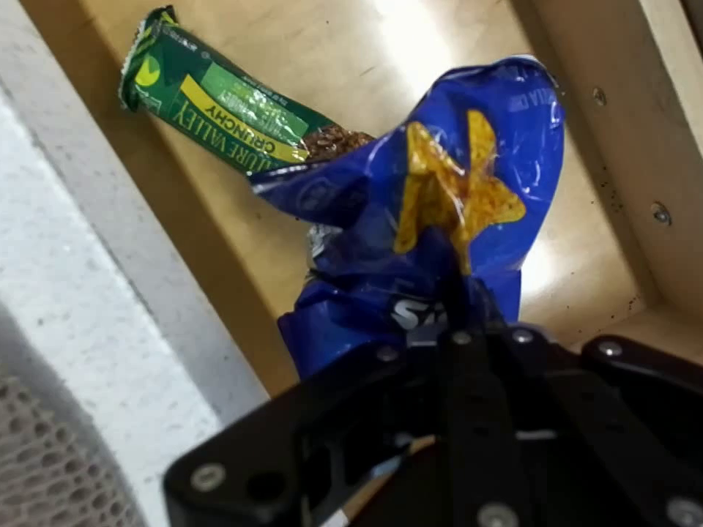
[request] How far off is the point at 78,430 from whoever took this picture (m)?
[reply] Roughly 0.153 m from the viewpoint.
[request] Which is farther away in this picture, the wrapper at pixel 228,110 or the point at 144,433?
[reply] The wrapper at pixel 228,110 is farther.
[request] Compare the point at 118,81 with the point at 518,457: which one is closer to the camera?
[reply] The point at 518,457 is nearer.
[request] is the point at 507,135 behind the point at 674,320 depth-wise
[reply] no
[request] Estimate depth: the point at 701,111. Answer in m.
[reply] 0.187 m or so.
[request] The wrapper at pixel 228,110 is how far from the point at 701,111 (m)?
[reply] Around 0.199 m, point to point.
